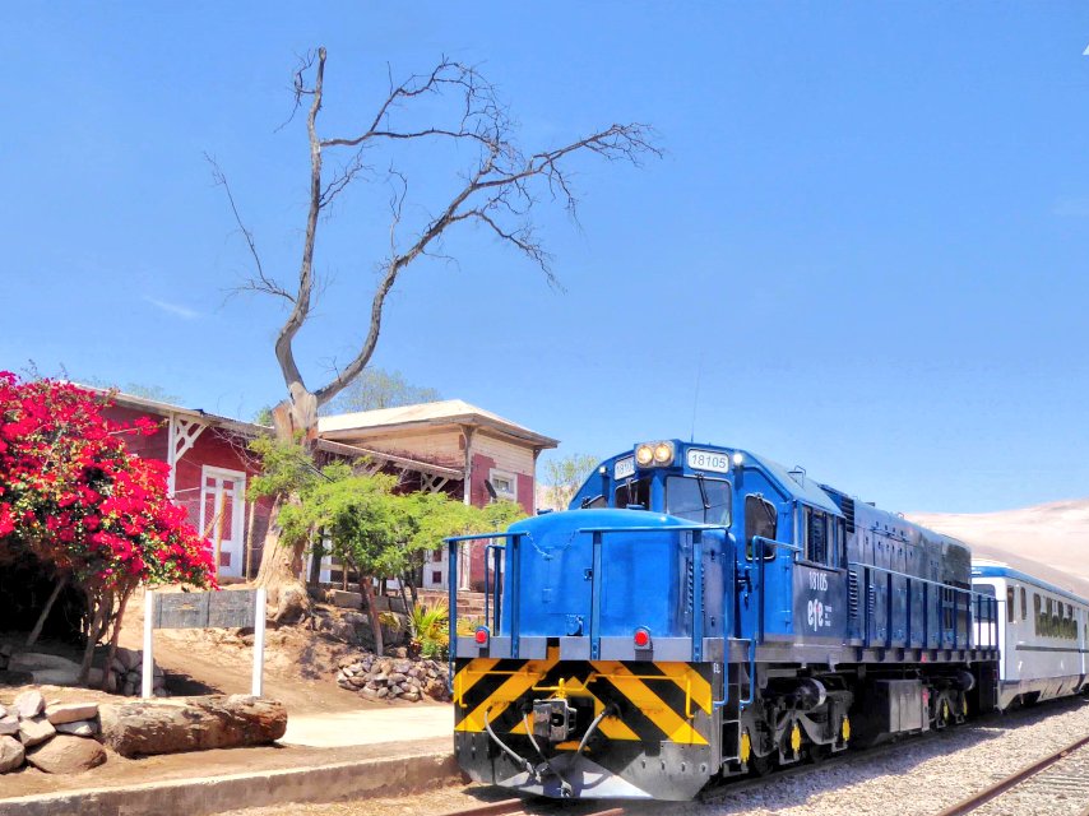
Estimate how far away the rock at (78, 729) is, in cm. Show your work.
Opposite edges: (55, 732), (98, 726)
True size ~ 33.7 cm
Size in the image = sqrt((98 - 55)**2 + (732 - 726)**2) = 43 px
Focal length ~ 1100 px
Distance from the camera = focal length * true size / size in the image = 1100 * 33.7 / 43 = 862.1 cm
